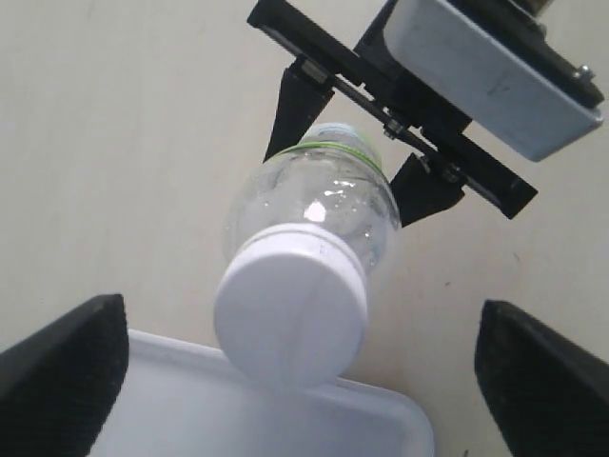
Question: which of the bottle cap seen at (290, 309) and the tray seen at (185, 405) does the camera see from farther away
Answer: tray

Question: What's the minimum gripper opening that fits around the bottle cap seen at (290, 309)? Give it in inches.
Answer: 1.6

